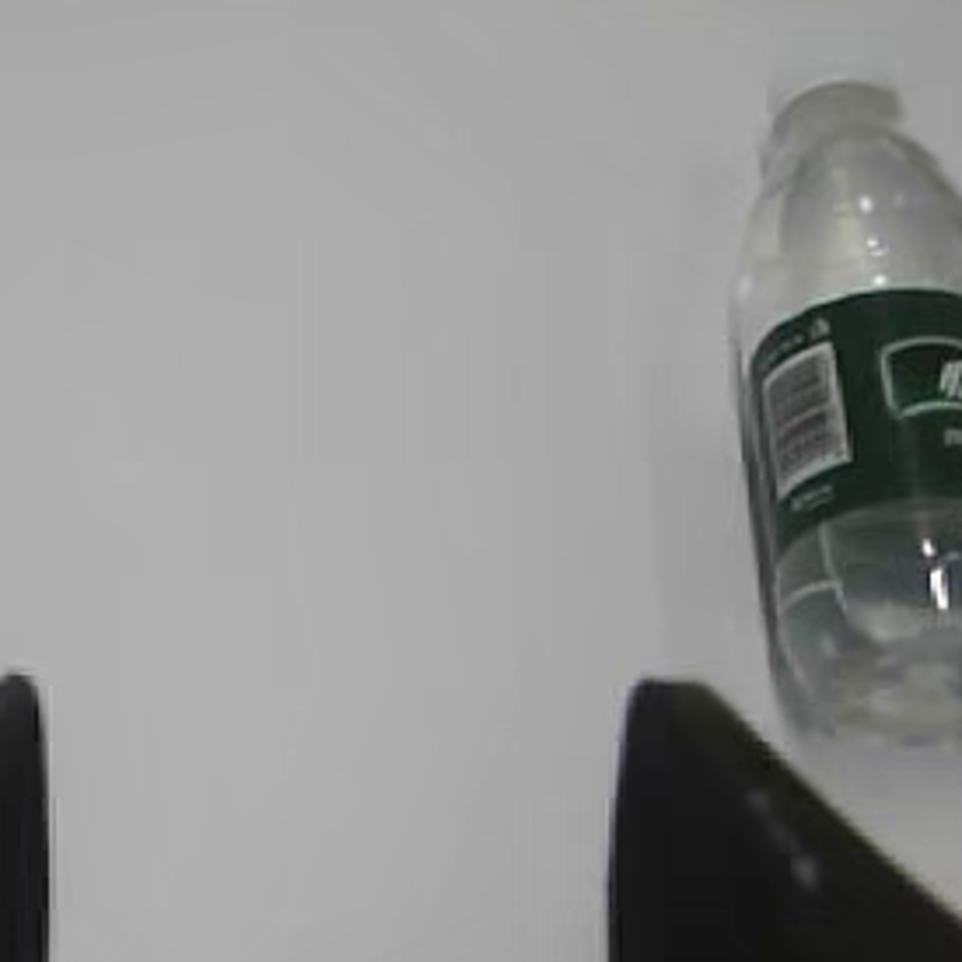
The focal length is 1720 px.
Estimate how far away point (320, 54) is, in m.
0.510
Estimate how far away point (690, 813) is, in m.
0.098
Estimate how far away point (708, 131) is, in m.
0.488
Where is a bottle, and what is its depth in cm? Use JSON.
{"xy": [921, 582], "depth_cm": 34.7}
